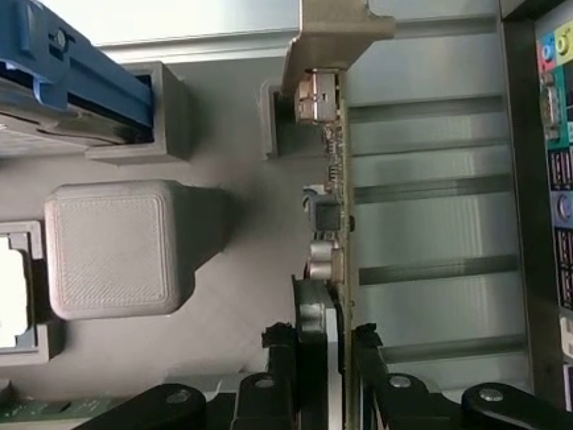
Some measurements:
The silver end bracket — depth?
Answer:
0.119 m
